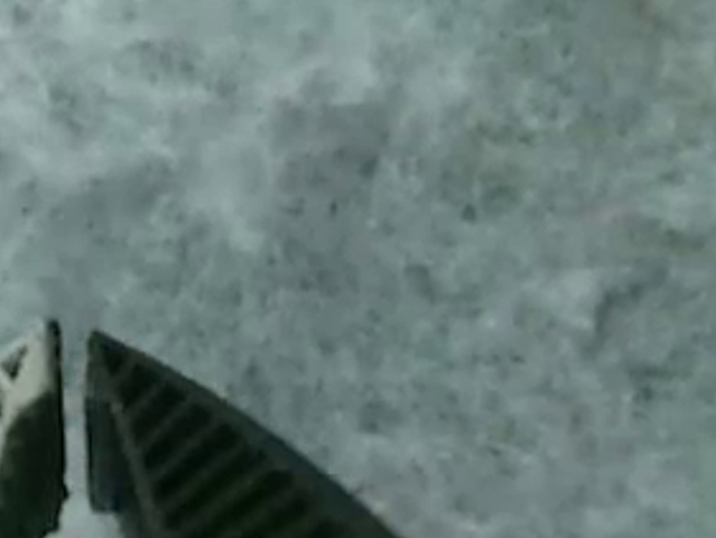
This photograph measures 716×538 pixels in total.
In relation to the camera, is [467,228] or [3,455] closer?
[3,455]

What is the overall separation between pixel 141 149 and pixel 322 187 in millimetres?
20

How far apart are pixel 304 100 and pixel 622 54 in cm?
3.4

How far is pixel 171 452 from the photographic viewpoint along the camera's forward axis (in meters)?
0.105

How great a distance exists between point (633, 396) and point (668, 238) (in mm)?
18

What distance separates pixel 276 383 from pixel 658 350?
0.043 meters

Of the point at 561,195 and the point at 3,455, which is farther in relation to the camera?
the point at 561,195

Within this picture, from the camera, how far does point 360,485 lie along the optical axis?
13.0cm

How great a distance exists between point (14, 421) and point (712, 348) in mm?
77

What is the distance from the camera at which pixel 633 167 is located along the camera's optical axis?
12.9 cm

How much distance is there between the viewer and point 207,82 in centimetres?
11.8

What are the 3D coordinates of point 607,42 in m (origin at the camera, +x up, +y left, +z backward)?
(0.024, -0.026, -0.126)

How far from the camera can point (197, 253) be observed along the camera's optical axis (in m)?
0.121

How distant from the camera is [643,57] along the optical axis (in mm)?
127

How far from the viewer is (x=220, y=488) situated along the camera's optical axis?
0.101 m

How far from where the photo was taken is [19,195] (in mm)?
115

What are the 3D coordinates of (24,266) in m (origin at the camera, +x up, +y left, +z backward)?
(0.000, 0.035, -0.117)

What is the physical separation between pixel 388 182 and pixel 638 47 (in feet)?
0.098

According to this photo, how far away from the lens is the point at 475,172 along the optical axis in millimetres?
125

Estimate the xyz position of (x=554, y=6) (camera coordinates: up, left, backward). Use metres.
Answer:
(0.028, -0.020, -0.124)
